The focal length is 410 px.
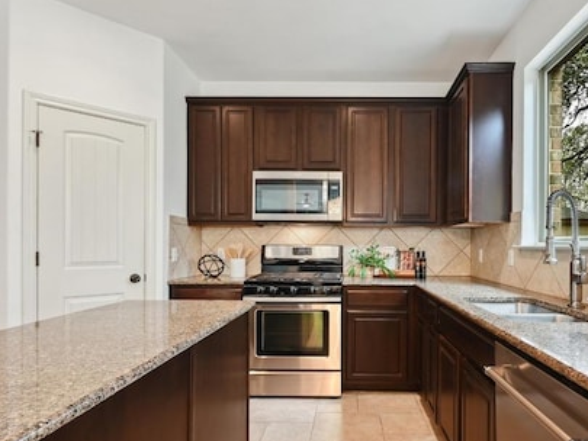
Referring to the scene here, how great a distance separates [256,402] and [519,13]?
3.28 metres

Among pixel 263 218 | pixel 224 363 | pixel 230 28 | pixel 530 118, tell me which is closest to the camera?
pixel 224 363

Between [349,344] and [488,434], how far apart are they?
1.75 meters

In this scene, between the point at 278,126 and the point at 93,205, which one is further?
the point at 278,126

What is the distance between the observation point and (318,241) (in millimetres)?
3925

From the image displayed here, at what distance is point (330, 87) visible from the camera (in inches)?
154

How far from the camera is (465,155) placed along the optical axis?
9.50ft

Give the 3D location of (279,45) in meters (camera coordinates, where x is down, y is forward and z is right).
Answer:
(-1.33, 3.29, -0.09)

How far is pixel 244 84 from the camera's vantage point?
13.3 feet

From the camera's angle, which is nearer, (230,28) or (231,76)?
(230,28)

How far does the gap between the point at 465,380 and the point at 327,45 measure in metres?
2.58

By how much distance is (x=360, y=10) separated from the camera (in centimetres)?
272

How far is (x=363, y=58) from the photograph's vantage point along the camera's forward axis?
3.38m

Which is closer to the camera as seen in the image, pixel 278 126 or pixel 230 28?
pixel 230 28

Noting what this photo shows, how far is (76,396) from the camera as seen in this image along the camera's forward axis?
0.77 m

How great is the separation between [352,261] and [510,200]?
1.57 m

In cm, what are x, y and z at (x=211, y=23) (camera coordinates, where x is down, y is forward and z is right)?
(-136, 306, -55)

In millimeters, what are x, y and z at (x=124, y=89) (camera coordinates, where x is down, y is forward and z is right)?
(-922, 3191, -1180)

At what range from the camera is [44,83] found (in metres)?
2.92

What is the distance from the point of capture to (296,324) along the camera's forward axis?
319 cm

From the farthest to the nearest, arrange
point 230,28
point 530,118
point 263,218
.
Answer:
point 263,218 > point 230,28 > point 530,118

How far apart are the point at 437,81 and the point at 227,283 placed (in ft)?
8.53

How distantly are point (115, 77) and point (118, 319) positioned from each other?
2.19 m
